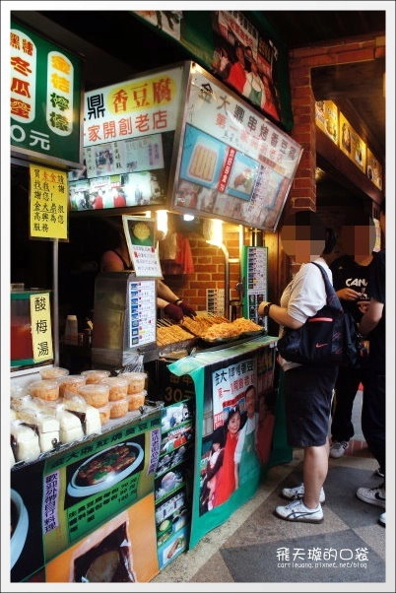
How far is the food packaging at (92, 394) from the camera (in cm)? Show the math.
Opposite edges: (79, 393), (109, 393)
Actual size ≈ 12.6 cm
Size in the image = 109 - 79 = 30 px
Focal length ≈ 440 px
Distance = focal length × actual size / size in the image = 440 × 12.6 / 30 = 184.8 cm
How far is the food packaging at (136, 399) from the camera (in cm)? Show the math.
Opposite edges: (144, 390), (128, 411)
Actual size ≈ 11.1 cm
Size in the image = √((144 - 128)² + (411 - 390)²) = 26 px
Distance = focal length × actual size / size in the image = 440 × 11.1 / 26 = 187.8 cm
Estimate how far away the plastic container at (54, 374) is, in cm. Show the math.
Opposite edges: (39, 373), (68, 373)
Actual size ≈ 13.9 cm
Size in the image = 68 - 39 = 29 px
Distance = focal length × actual size / size in the image = 440 × 13.9 / 29 = 210.9 cm
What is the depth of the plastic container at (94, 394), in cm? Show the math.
Opposite edges: (79, 393), (109, 393)
Actual size ≈ 12.6 cm
Size in the image = 109 - 79 = 30 px
Distance = focal length × actual size / size in the image = 440 × 12.6 / 30 = 184.8 cm
